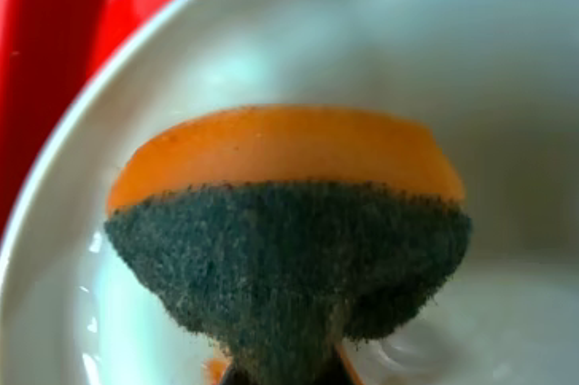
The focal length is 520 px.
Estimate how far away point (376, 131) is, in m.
0.095
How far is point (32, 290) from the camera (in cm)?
9.9
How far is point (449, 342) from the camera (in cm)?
12.9
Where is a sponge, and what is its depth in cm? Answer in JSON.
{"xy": [287, 225], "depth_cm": 7.5}
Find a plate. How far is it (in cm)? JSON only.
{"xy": [570, 27], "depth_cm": 10.0}
